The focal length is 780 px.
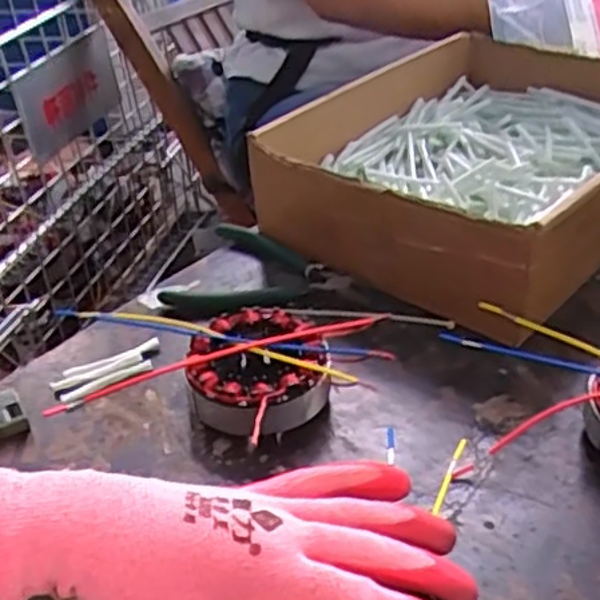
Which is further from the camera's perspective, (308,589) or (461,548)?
(461,548)

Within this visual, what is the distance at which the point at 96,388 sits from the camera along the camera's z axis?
0.50 meters

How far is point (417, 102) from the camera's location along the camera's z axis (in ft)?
2.37

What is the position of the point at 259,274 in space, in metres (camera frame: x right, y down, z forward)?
(-0.030, -0.019, 0.594)

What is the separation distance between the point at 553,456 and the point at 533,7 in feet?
1.60

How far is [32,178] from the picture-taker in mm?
1399

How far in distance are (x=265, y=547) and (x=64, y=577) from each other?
76 mm

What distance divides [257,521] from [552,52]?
0.62 m

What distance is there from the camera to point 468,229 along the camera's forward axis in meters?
0.49

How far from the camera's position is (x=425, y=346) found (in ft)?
1.71

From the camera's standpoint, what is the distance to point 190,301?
57.2cm

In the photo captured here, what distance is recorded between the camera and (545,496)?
0.41 metres

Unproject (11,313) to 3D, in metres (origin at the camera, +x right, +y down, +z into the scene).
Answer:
(-0.386, 0.018, 1.055)

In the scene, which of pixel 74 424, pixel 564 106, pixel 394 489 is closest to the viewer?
pixel 394 489

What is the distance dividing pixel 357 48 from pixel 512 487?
801 millimetres

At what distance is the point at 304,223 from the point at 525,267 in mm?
184

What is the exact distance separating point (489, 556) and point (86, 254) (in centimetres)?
99.1

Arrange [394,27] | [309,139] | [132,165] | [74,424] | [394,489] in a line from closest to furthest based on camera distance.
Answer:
[394,489] < [74,424] < [309,139] < [394,27] < [132,165]

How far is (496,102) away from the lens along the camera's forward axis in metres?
0.74

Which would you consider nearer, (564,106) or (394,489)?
(394,489)

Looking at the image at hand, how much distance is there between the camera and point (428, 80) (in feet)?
2.42

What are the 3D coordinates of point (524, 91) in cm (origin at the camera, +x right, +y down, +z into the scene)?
(21.3, -19.7, 75.4)

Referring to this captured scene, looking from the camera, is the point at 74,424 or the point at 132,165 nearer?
the point at 74,424
